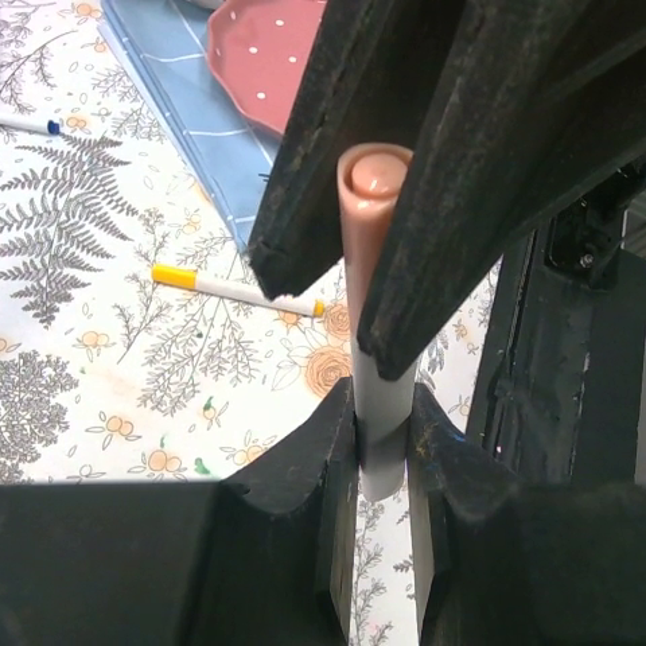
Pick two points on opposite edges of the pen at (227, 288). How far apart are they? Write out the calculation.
True size ≈ 12.3 cm
Edges: (153, 271), (323, 311)
Apparent size = √((323 - 153)² + (311 - 271)²) = 175 px
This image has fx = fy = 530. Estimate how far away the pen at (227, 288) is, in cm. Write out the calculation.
Depth = focal length · true size / apparent size = 530 · 12.3 / 175 = 37.3 cm
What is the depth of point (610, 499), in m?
0.033
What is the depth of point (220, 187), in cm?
40.0
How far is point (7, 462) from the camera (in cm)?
31.4
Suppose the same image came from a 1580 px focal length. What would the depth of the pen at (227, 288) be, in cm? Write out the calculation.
Depth = focal length · true size / apparent size = 1580 · 12.3 / 175 = 111.1 cm
